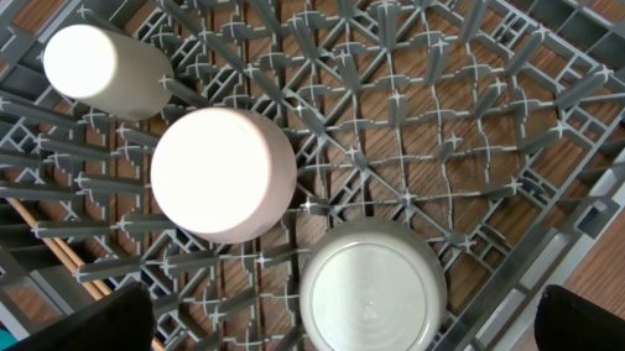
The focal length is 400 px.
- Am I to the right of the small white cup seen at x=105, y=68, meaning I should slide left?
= Yes.
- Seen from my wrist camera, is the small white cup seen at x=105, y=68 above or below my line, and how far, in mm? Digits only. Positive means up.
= 8
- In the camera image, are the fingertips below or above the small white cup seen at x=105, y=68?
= Below.
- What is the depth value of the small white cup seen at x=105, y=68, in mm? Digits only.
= 303
